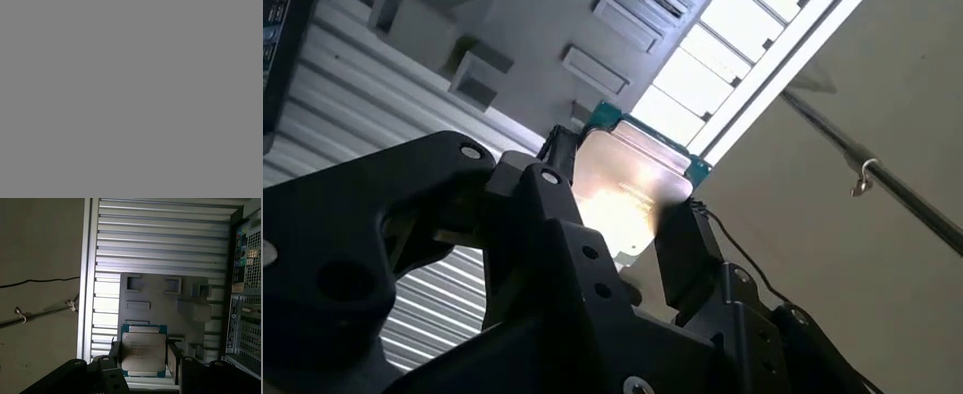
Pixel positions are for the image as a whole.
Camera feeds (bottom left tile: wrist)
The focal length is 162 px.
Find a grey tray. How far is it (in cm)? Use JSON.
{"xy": [163, 300], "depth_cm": 39.9}
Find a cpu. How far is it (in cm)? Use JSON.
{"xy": [144, 350], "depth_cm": 15.6}
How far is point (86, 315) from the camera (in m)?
0.41
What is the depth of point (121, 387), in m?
0.08
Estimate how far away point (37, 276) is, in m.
1.24
